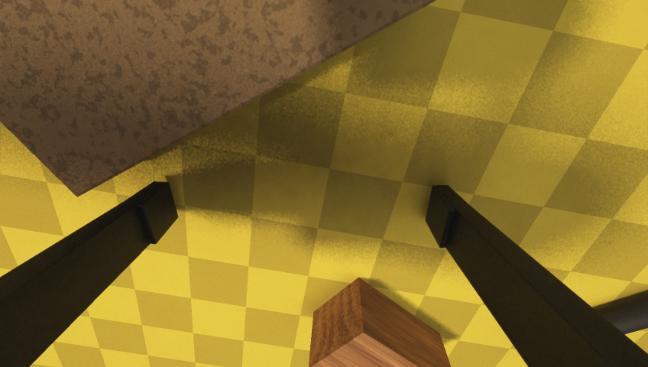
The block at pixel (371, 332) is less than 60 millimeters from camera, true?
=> Nope.
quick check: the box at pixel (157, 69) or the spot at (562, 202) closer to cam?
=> The box at pixel (157, 69).
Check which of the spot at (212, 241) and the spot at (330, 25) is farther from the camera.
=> The spot at (212, 241).
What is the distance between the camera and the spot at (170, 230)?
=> 133 millimeters.
